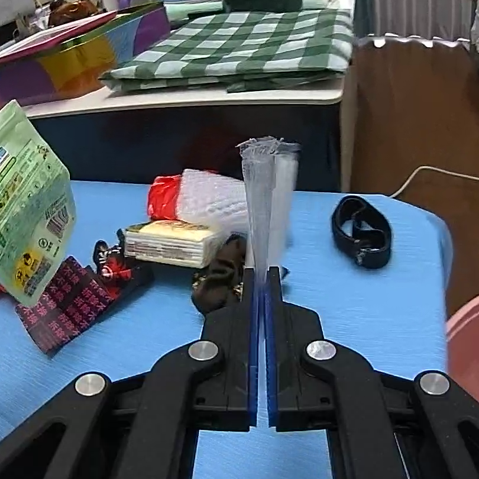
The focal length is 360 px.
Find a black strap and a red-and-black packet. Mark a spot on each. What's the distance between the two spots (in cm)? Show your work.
Black strap: at (361, 233), depth ≈ 27.3 cm
Red-and-black packet: at (71, 307), depth ≈ 25.5 cm
Offset in the image plane ≈ 23.8 cm
Depth offset = 27.3 - 25.5 = 1.8 cm
Straight-line distance = sqrt(offset in the image plane^2 + depth offset^2) = sqrt(23.8^2 + 1.8^2) = 23.9 cm
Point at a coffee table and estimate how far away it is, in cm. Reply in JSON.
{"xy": [201, 94], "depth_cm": 33.3}
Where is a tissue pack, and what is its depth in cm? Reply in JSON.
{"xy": [172, 242], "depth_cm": 26.4}
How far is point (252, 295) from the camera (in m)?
0.10
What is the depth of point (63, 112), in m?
0.38
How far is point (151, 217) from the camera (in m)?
0.33
